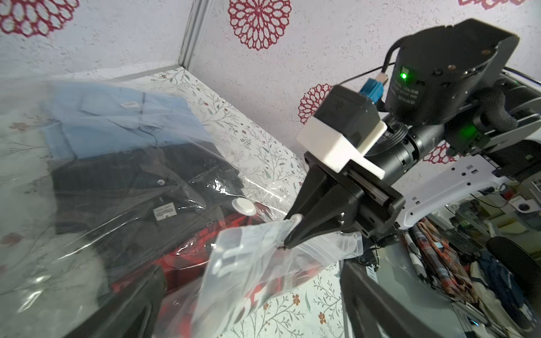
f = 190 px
Question: Still short of the light blue folded shirt near x=116, y=116 after the jaws advance 0.7 meters straight ahead?
Answer: no

Question: Still short of the dark folded shirt near x=132, y=187 after the jaws advance 0.12 meters straight ahead?
Answer: yes

Question: how far left right up down to get on the light blue folded shirt near x=116, y=116
Answer in meters. Round it. Answer in a sentence.
Answer: To aim the arm at the light blue folded shirt near x=116, y=116, jog it 0.29 meters left and 0.00 meters up.

Question: Quick one: lateral offset from the jaws to the dark folded shirt near x=132, y=187? Answer in meters. Round it. Answer in a sentence.
Answer: The lateral move that lines the hand up with the dark folded shirt near x=132, y=187 is 0.21 meters left.

